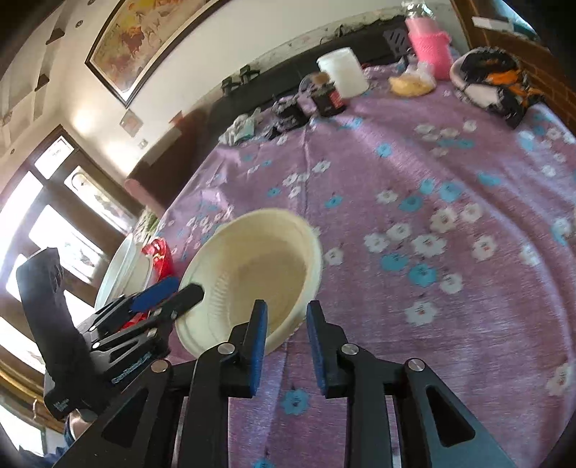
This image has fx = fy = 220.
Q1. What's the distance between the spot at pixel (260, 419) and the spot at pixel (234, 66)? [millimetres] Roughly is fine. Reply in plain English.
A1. That's roughly 1993 mm.

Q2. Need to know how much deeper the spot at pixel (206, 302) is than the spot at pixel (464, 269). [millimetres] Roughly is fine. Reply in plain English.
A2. It's 80 mm farther away.

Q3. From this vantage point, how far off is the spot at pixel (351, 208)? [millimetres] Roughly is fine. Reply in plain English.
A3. Its depth is about 216 mm.

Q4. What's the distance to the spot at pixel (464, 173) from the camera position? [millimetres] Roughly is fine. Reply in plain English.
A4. About 156 mm.

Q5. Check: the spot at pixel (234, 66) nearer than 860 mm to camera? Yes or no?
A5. no

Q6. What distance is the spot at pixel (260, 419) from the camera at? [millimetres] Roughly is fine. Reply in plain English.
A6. Estimated at 136 mm.

